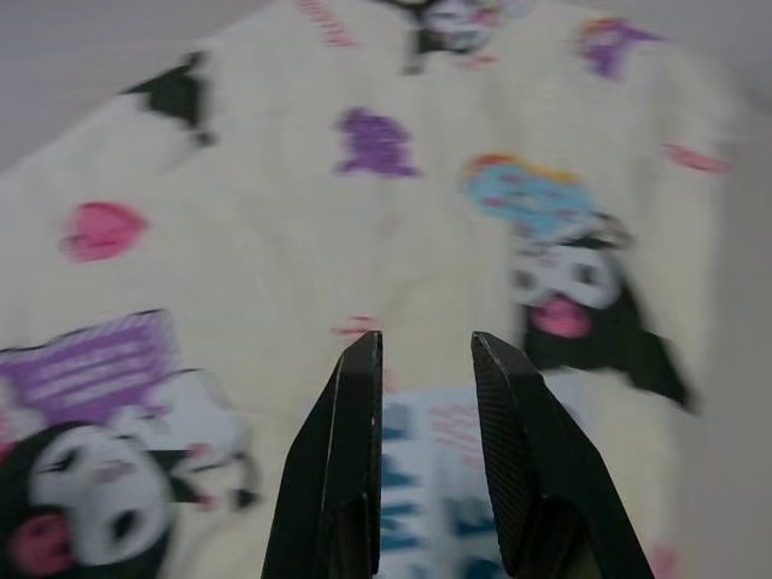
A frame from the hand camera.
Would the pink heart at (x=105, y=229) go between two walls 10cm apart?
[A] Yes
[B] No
[A] Yes
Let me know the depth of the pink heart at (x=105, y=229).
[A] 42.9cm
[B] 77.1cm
[A] 42.9cm
